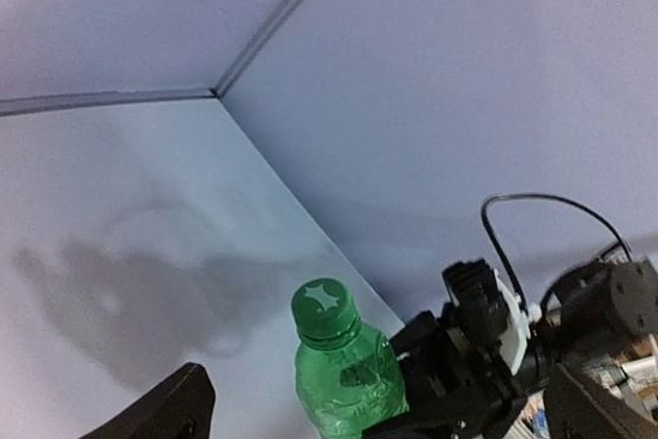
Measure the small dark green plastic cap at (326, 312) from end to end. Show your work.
Actual span ≈ 2.9 cm
Edges: (294, 321), (355, 305)
Span in pixels = √((355 − 294)² + (321 − 305)²) = 63 px
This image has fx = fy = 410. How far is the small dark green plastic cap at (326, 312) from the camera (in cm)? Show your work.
Distance = focal length × actual span / span in pixels = 410 × 2.9 / 63 = 18.9 cm
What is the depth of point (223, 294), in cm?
54.7
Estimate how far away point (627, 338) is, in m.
0.212
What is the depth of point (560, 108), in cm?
72.0
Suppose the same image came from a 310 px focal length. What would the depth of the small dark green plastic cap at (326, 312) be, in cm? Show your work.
Distance = focal length × actual span / span in pixels = 310 × 2.9 / 63 = 14.3 cm
